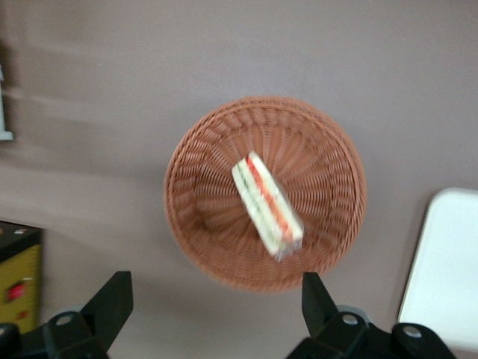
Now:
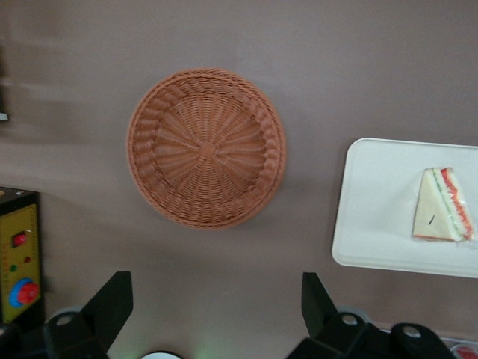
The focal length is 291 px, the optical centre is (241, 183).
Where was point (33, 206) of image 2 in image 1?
[36, 247]
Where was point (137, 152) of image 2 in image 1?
[177, 193]
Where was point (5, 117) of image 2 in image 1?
[10, 137]
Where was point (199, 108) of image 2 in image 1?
[257, 143]
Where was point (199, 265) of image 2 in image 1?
[235, 327]
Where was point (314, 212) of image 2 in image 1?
[381, 273]
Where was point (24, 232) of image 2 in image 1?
[21, 282]
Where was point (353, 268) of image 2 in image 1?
hidden
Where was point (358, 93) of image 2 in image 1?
[448, 137]
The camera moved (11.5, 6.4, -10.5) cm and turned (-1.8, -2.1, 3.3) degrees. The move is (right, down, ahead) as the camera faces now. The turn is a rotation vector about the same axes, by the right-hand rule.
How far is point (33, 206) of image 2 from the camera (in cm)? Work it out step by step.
In image 1: (36, 247)
Lens distortion: small
With the camera's turn undone = (36, 247) rotated by (1.8, 2.1, -3.3) degrees = (56, 247)
Parallax in y = 247 − 206 = 41 px
Pixels from centre = 247 − 183 = 64 px
Depth = (focal length × move down − pixels from centre × move ahead) ÷ parallax = (291 × 6.4 − 64 × (-10.5)) ÷ 41 = (1862.4 − (-672)) ÷ 41 = 2534.4 ÷ 41 = 61.8 cm
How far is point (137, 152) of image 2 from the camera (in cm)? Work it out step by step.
In image 1: (177, 193)
Lens distortion: small
With the camera's turn undone = (177, 193) rotated by (1.8, 2.1, -3.3) degrees = (189, 187)
Parallax in x = 189 − 137 = 52 px
Pixels from centre = 189 − 241 = -52 px
Depth = (focal length × move right − pixels from centre × move ahead) ÷ parallax = (291 × 11.5 − (-52) × (-10.5)) ÷ 52 = (3346.5 − 546) ÷ 52 = 2800.5 ÷ 52 = 53.9 cm
